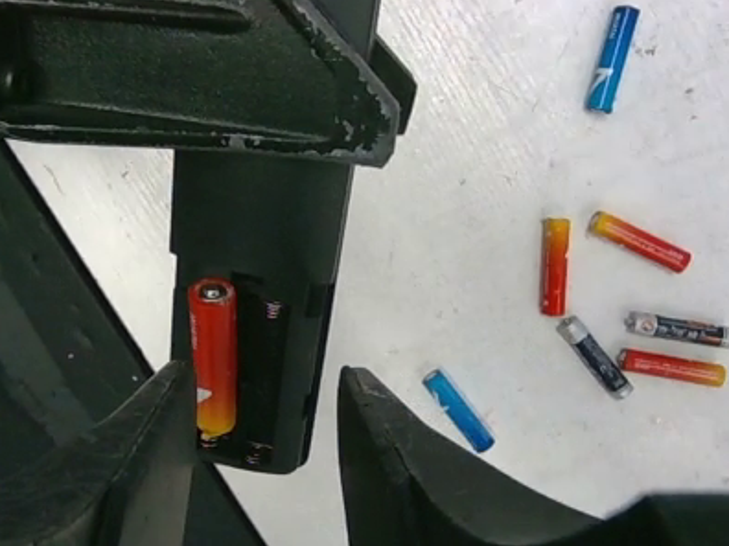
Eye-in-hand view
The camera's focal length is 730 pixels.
State the distance between the gripper fingertips and the remote control near (282, 243). Use centimetres. Roughly is fine. Digits only. 3
